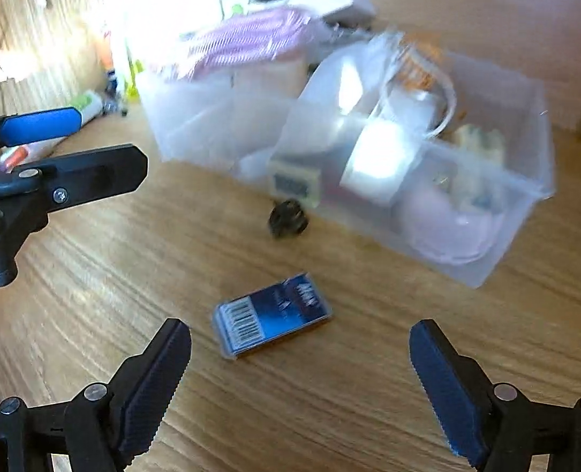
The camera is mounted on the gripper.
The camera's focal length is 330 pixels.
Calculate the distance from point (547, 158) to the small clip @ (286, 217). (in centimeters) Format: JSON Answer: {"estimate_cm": 14.3}
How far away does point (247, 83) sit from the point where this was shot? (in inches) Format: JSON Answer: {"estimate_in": 8.2}
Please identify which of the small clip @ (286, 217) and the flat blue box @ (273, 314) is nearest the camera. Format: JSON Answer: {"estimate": "flat blue box"}
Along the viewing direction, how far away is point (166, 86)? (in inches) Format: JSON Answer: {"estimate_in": 7.4}
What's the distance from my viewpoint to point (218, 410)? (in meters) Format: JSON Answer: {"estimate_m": 0.125}
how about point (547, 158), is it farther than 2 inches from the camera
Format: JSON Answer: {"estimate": true}
